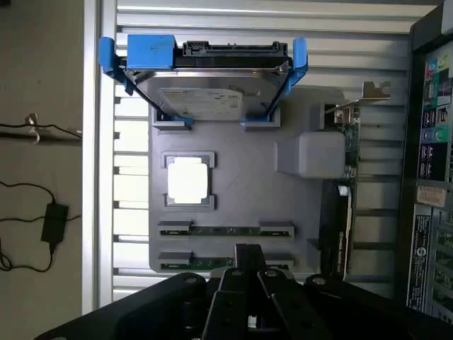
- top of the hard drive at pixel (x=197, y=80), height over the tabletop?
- 0.167 m
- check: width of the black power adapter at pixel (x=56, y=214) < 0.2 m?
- yep
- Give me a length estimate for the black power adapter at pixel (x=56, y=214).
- 0.189 m
